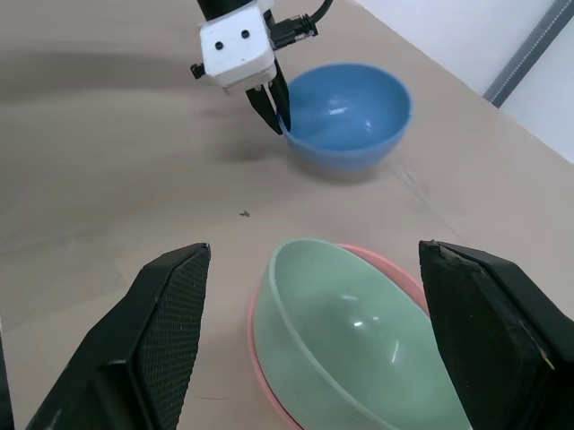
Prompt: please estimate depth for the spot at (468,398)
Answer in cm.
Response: About 7.2 cm.

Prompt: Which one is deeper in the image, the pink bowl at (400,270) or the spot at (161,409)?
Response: The pink bowl at (400,270).

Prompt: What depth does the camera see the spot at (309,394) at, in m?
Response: About 0.153 m.

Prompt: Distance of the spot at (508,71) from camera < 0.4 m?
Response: No.

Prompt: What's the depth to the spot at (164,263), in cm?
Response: About 7.9 cm.

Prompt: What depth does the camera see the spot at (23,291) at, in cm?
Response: About 22.2 cm.

